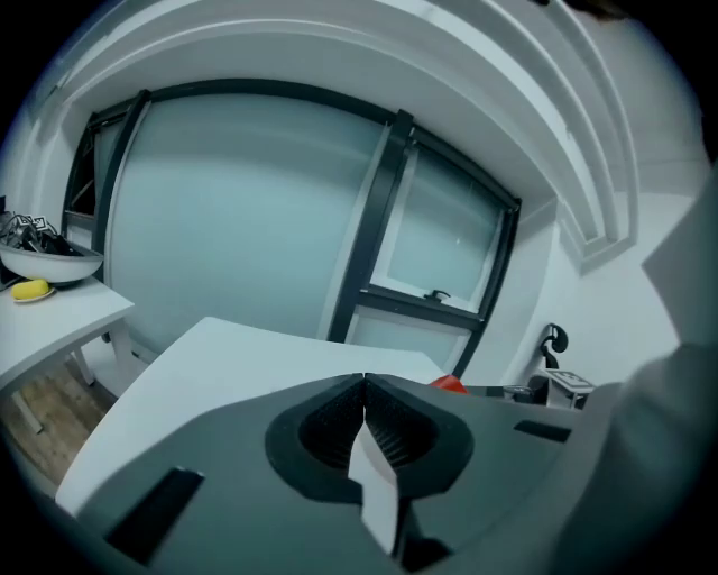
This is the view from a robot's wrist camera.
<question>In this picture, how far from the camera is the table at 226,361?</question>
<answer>31 cm</answer>
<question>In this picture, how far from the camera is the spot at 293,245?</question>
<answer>69 cm</answer>
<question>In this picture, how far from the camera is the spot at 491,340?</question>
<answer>86 cm</answer>
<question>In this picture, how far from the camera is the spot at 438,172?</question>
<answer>73 cm</answer>
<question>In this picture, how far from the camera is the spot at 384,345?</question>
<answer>91 cm</answer>
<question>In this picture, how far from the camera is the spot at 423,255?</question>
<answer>82 cm</answer>
